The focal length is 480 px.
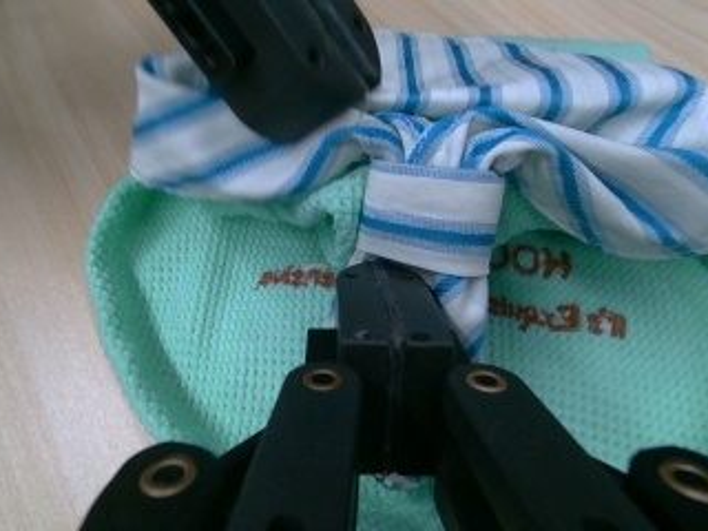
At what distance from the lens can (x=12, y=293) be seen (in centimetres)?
13.9

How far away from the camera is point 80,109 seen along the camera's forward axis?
17.3cm

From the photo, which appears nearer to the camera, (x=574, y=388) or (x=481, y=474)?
(x=481, y=474)

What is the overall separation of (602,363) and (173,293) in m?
0.12

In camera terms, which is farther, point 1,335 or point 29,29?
point 29,29

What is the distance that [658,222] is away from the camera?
0.357 feet

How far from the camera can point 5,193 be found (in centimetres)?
15.7

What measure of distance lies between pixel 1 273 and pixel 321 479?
0.14 metres

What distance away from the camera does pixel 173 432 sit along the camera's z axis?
0.387ft

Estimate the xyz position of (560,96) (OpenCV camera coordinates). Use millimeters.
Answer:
(46, -38, 110)

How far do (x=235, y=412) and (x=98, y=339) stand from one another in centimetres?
4.6

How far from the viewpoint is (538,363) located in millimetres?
126

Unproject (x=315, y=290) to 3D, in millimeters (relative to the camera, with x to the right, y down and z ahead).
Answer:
(-11, 7, 136)

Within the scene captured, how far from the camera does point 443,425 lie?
0.07 metres

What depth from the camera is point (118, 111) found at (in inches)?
6.77

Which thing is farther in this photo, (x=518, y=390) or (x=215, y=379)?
(x=215, y=379)

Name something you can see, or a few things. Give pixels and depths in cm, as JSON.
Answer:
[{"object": "green cloth", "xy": [213, 321], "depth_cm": 13.3}]

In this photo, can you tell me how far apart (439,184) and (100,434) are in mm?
105
